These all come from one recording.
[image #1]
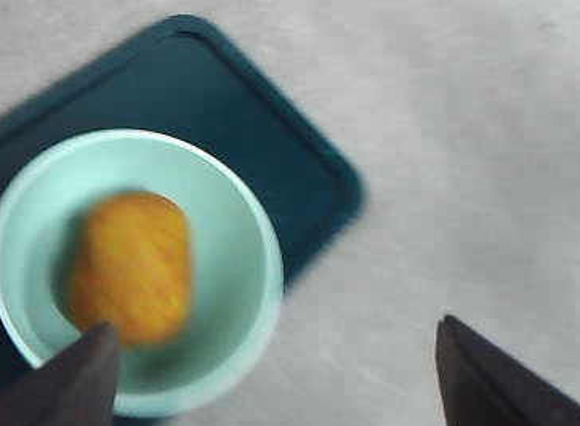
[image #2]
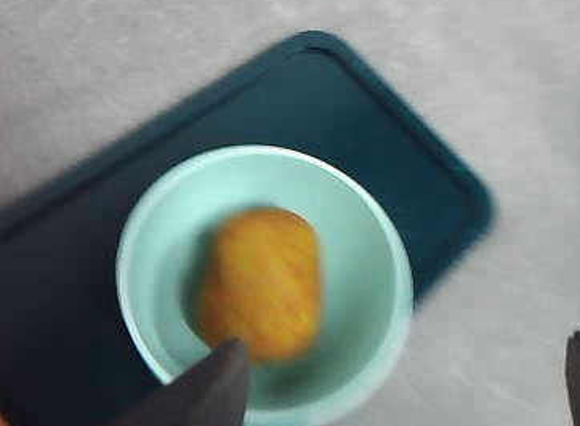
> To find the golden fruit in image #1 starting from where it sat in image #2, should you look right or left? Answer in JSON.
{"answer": "left"}
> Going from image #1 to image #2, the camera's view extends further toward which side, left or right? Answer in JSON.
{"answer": "left"}
